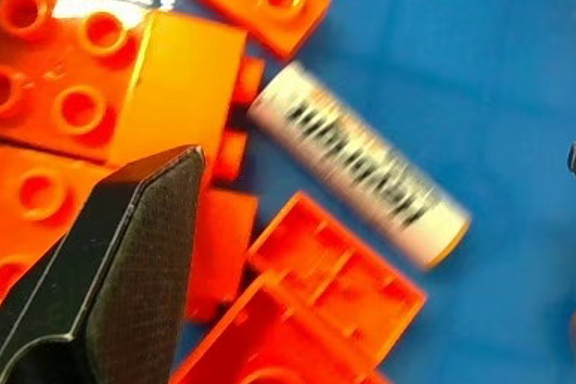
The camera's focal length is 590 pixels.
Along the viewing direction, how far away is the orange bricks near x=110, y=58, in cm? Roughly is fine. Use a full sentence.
The depth of the orange bricks near x=110, y=58 is 11cm.
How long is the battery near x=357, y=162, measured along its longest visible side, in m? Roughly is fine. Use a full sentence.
Measured end to end, the battery near x=357, y=162 is approximately 0.05m.
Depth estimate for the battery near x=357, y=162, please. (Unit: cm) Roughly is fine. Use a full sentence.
In this image, the depth of the battery near x=357, y=162 is roughly 12cm.
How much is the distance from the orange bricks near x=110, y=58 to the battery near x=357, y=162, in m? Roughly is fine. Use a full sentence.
From the orange bricks near x=110, y=58 to the battery near x=357, y=162 it is 0.05m.
